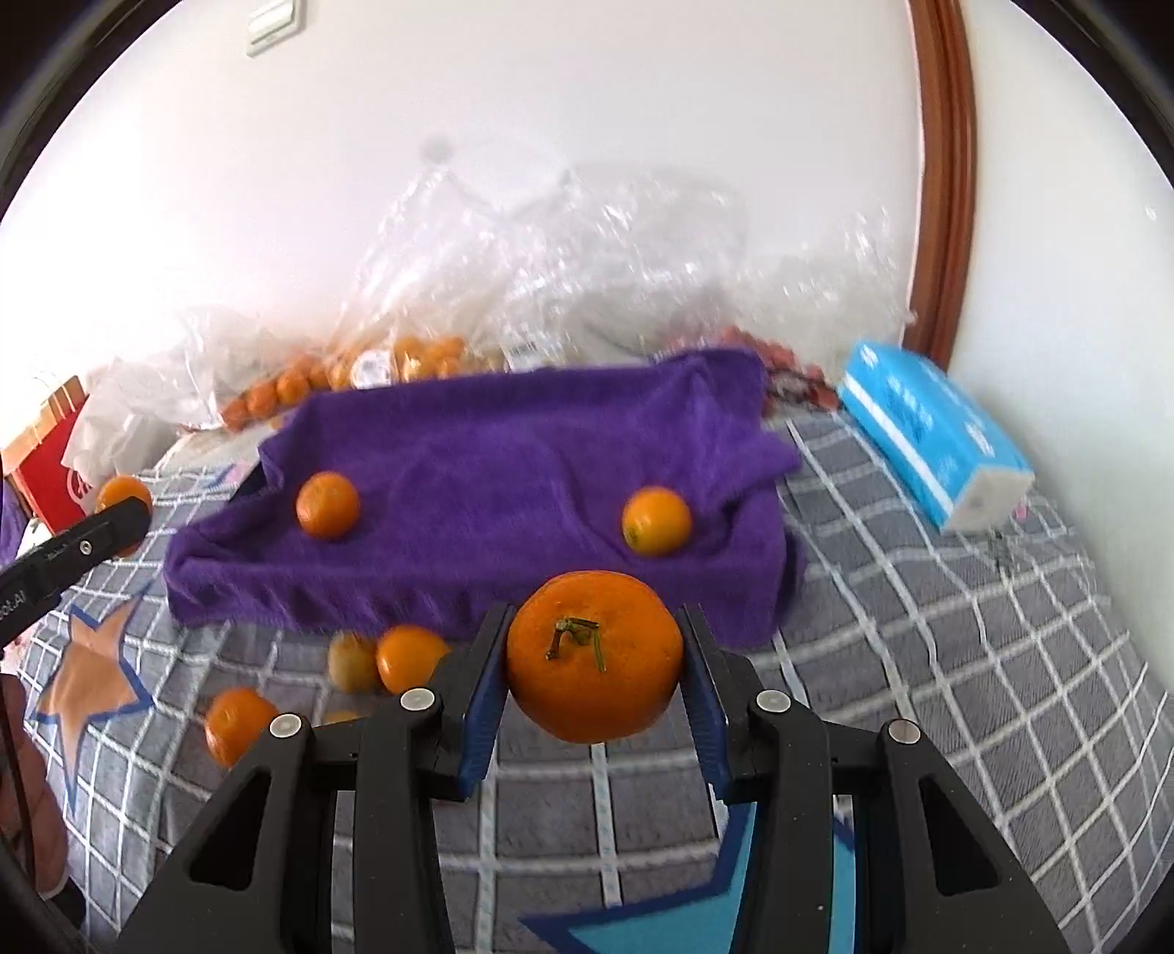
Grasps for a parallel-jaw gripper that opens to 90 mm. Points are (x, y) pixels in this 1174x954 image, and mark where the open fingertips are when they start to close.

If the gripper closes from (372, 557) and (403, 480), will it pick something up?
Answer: No

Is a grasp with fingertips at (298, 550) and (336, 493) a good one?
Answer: Yes

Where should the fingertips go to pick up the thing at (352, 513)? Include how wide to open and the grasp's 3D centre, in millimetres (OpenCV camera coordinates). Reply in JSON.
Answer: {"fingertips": [[294, 545], [376, 495]], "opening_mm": 63, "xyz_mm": [-161, 12, 248]}

